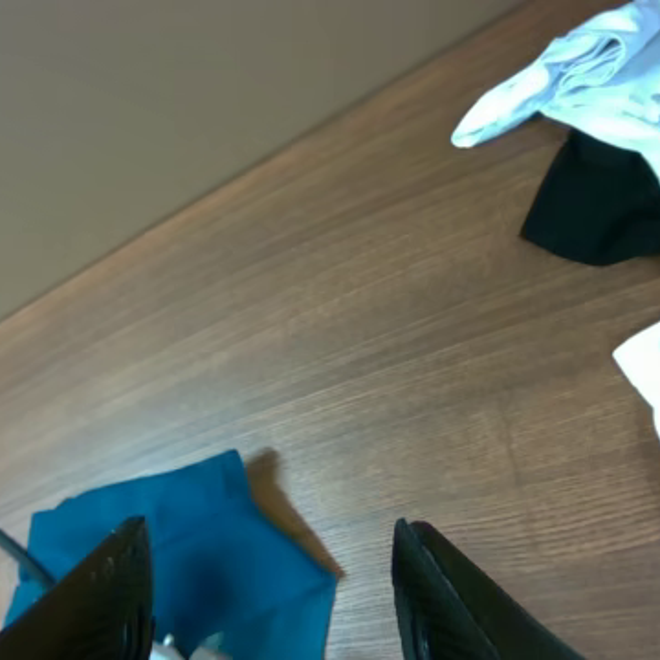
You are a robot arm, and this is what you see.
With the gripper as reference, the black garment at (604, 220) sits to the right.
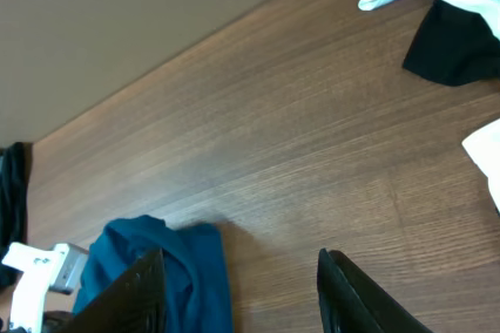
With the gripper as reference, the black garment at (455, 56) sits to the right.
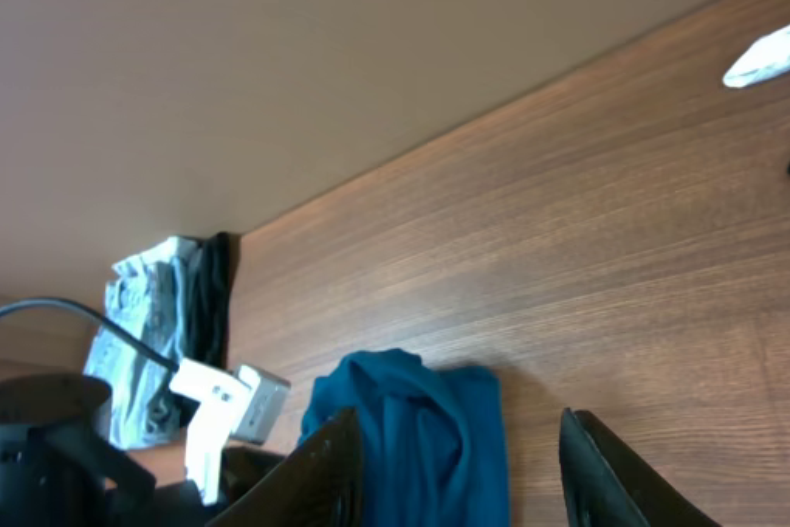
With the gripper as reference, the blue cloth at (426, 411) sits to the left.
